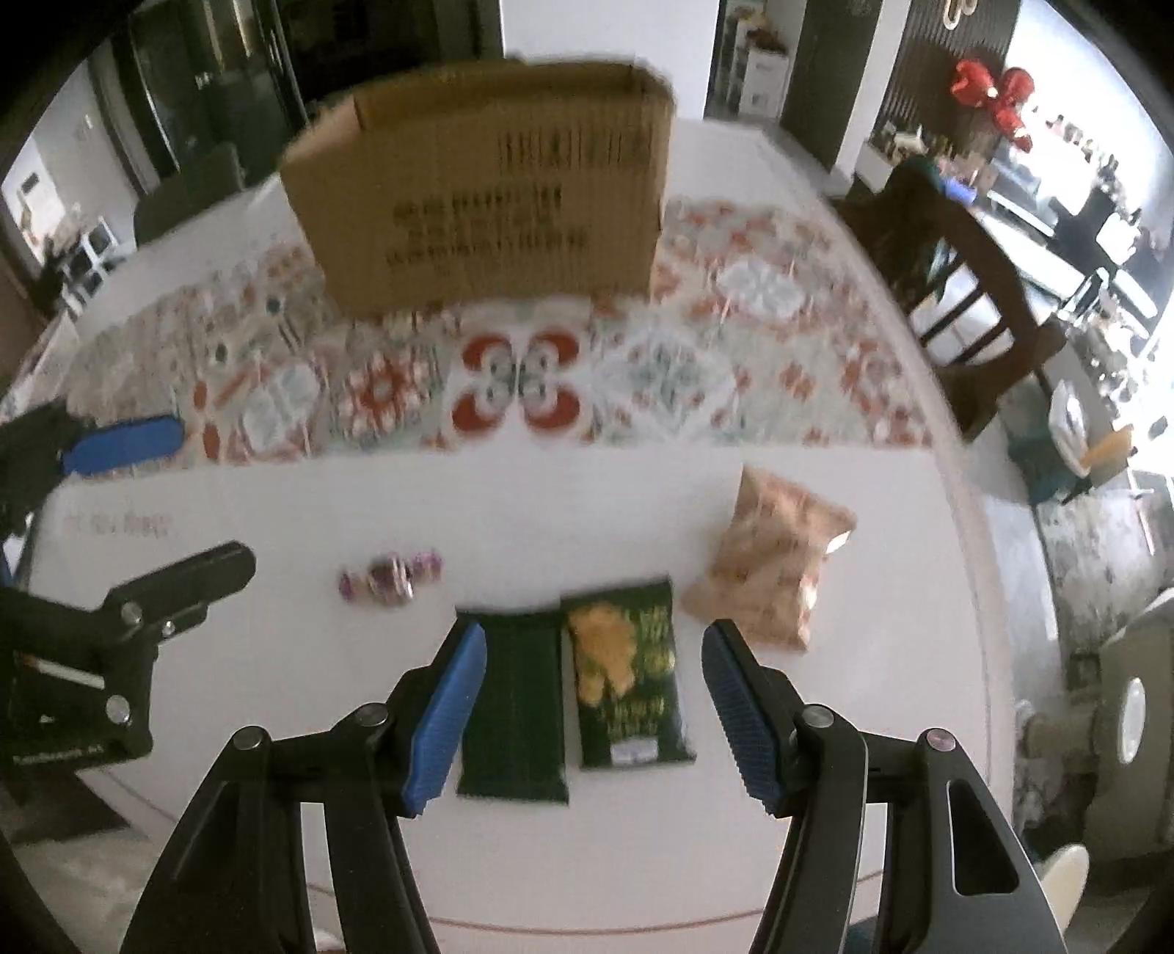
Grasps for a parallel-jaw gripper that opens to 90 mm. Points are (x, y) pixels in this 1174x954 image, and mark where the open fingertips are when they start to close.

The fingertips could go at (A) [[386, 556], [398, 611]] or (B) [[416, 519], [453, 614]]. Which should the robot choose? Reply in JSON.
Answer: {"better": "A", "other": "slips"}

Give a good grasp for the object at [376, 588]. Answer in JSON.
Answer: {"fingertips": [[386, 533], [418, 630]]}

